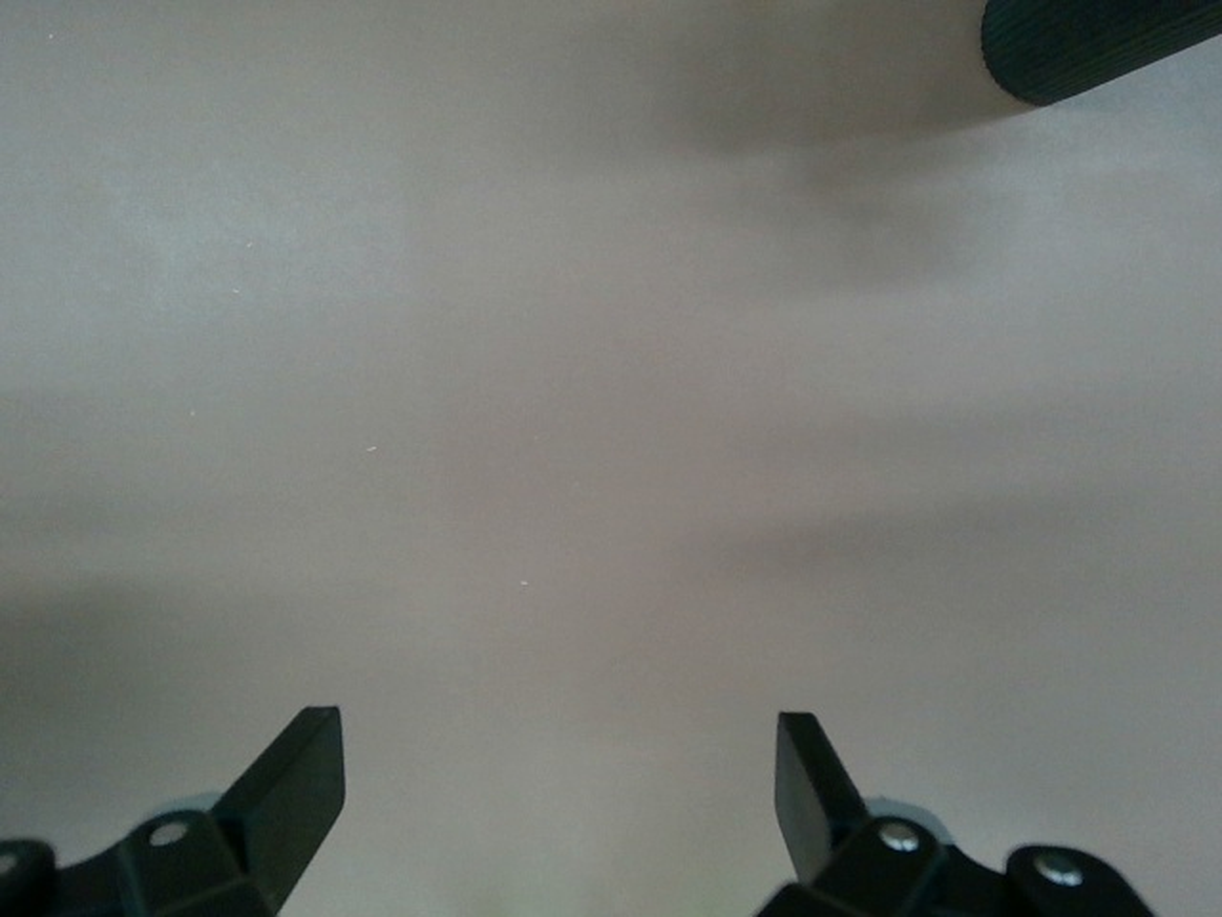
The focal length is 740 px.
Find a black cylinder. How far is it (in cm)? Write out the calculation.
Pixel: (1051, 48)
Endpoints: (984, 52), (1175, 52)
Apparent span = 1175 - 984 = 191 px
True span ~ 12.0 cm
Distance = focal length * true span / apparent span = 740 * 12.0 / 191 = 46.5 cm
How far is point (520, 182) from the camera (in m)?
0.510
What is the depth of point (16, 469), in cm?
54.0
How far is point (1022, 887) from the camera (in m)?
0.094
